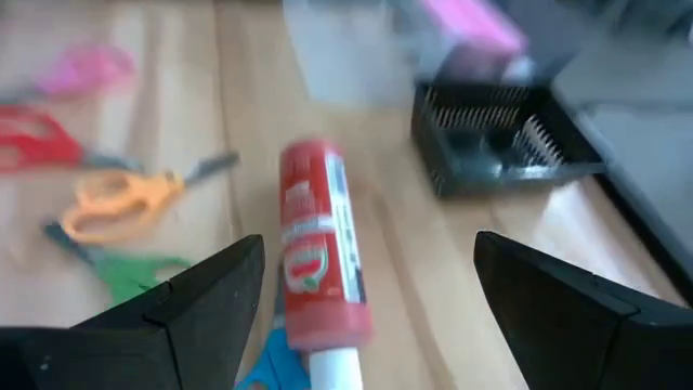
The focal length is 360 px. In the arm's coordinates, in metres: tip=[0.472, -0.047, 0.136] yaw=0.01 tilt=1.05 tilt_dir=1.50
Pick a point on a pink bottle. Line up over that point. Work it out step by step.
Pink bottle: pixel (328, 313)
Where the gripper would land: (338, 350)
Error right in the image ≈ -0.007 m
Error up in the image ≈ 0.016 m
Image right, in the arm's axes = (cos(yaw), sin(yaw)) = (cos(0.01), sin(0.01)) = (1.000, 0.010)
Image up, in the arm's axes = (-sin(yaw), cos(yaw)) = (-0.010, 1.000)
Move = error right · image right + error up · image up = -0.007 · (1.000, 0.010) + 0.016 · (-0.010, 1.000) = (-0.007, 0.016) m
Goal = tip + move = (0.472, -0.047) + (-0.007, 0.016) = (0.465, -0.031) m
Distance to move = √((-0.007)² + 0.016²) = 0.017 m
Already lined up (within 0.02 m)? 0.017 < 0.02, so yes
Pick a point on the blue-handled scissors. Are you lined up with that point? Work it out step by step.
Blue-handled scissors: pixel (277, 372)
Where the gripper would land: (338, 350)
Error right in the image ≈ -0.032 m
Error up in the image ≈ -0.005 m
Image right, in the arm's axes = (cos(yaw), sin(yaw)) = (cos(0.01), sin(0.01)) = (1.000, 0.010)
Image up, in the arm's axes = (-sin(yaw), cos(yaw)) = (-0.010, 1.000)
Move = error right · image right + error up · image up = -0.032 · (1.000, 0.010) + (-0.005) · (-0.010, 1.000) = (-0.032, -0.005) m
Goal = tip + move = (0.472, -0.047) + (-0.032, -0.005) = (0.440, -0.052) m
Distance to move = √((-0.032)² + (-0.005)²) = 0.032 m
Lined up (within 0.02 m)? 0.032 ≥ 0.02, so no
